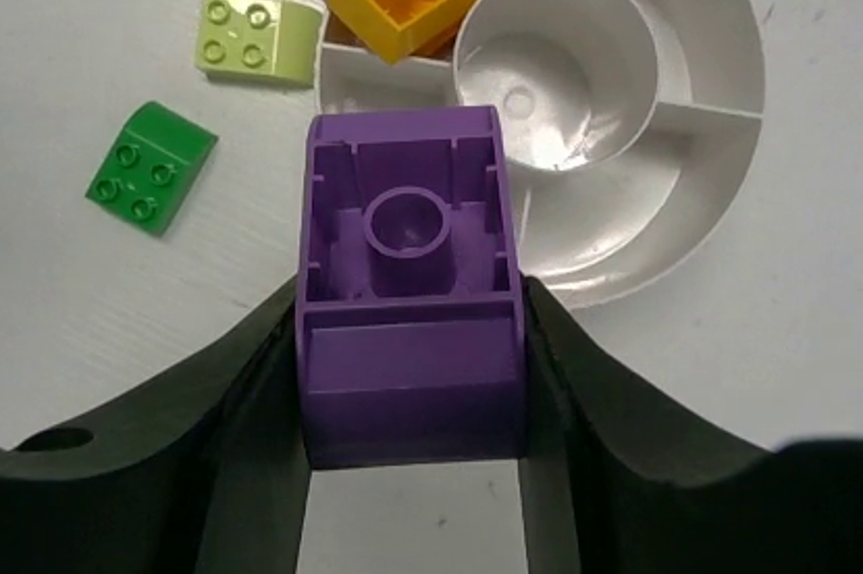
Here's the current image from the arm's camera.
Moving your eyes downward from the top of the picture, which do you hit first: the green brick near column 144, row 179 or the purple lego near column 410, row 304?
the green brick
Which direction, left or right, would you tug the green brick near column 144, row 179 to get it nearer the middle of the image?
right
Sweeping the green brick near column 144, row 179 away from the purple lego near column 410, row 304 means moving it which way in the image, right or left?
left
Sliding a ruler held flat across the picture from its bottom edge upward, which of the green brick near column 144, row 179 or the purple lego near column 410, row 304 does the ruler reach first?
the purple lego
